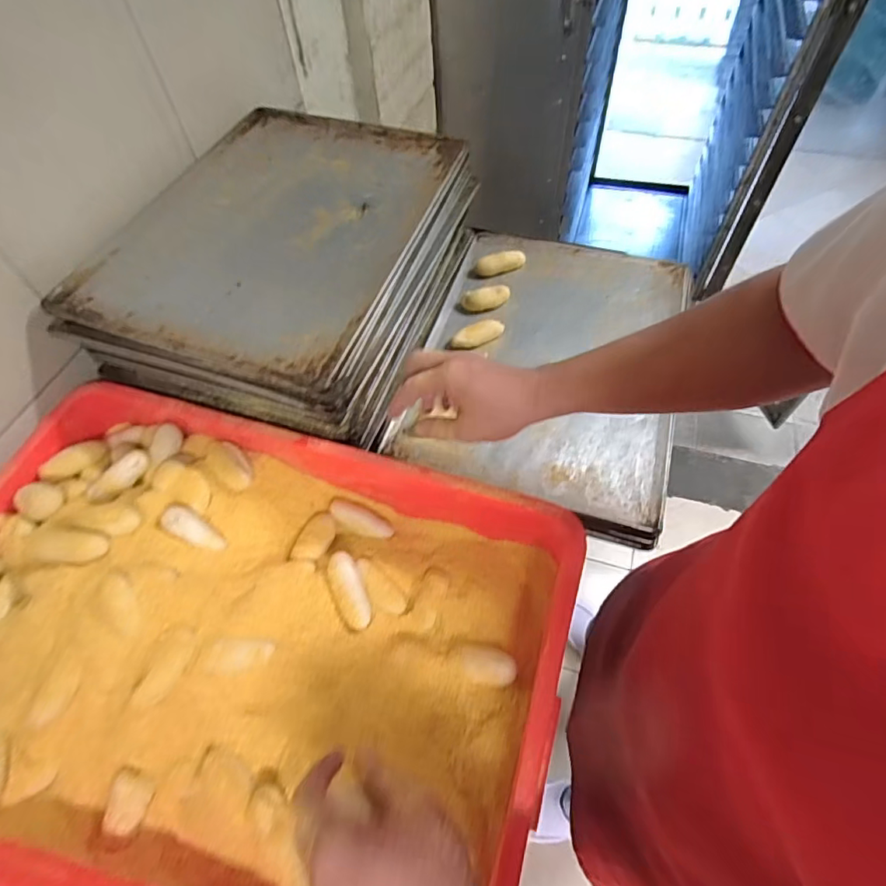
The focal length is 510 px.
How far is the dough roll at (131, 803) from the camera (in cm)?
42.5
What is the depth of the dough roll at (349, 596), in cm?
51.1
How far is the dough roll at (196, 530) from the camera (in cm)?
52.1
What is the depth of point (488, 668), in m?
0.452
